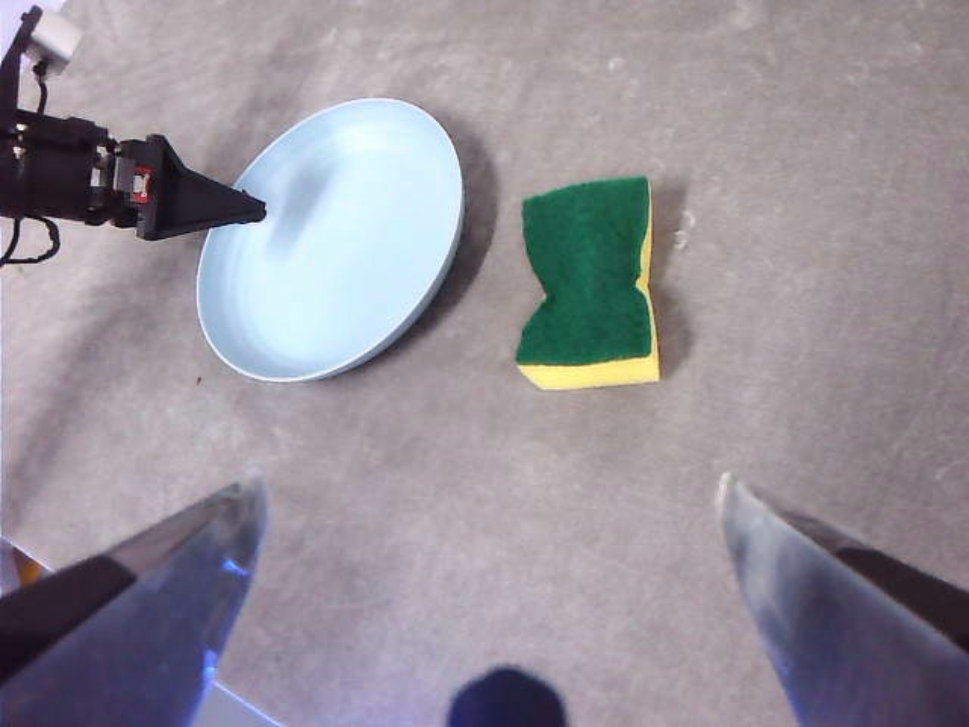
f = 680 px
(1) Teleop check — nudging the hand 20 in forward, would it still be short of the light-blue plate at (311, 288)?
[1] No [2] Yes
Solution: 1
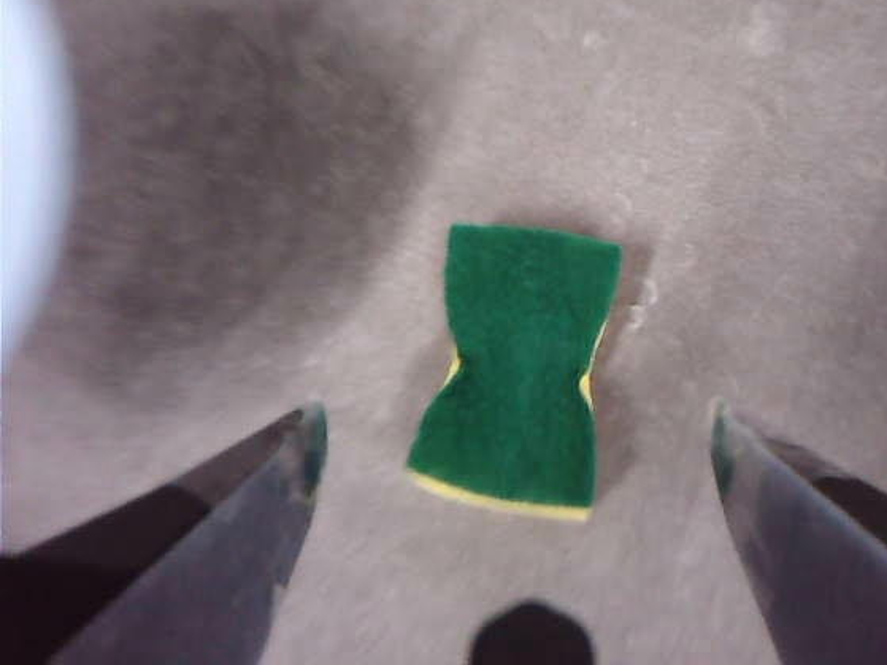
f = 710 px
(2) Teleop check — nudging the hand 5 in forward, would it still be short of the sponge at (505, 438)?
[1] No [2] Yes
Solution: 1
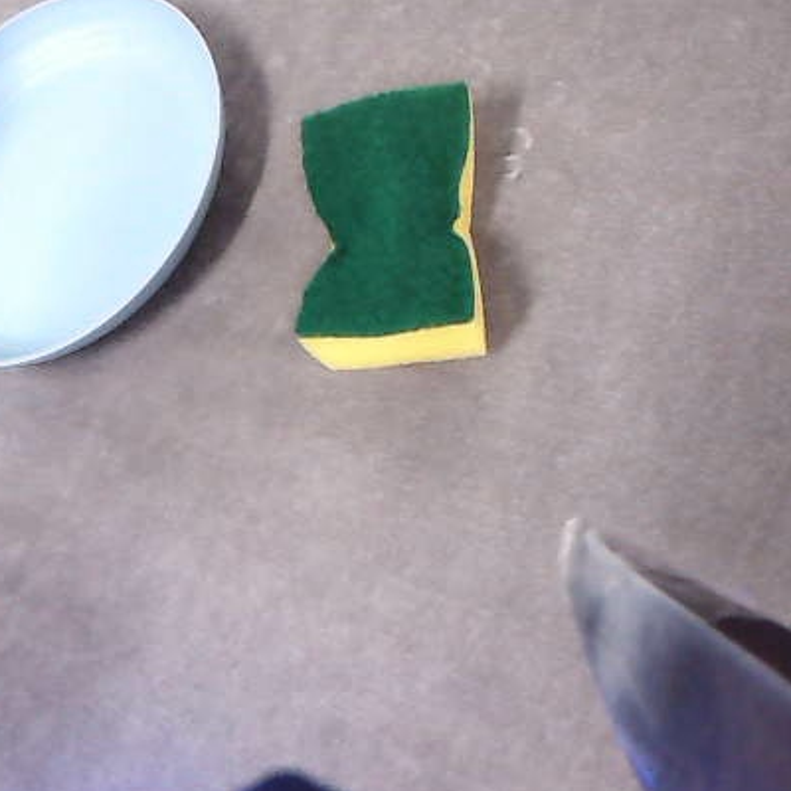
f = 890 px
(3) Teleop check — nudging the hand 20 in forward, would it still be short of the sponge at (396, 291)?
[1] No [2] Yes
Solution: 1
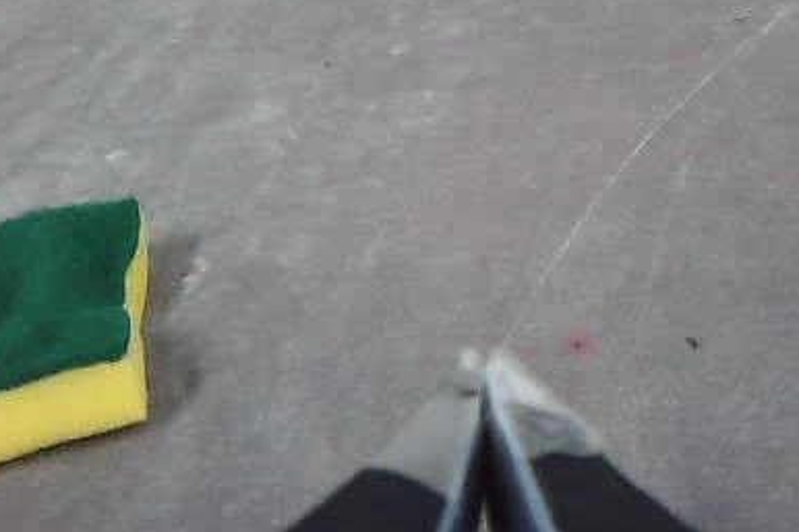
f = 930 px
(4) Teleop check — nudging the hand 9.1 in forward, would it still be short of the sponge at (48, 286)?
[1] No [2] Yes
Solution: 1
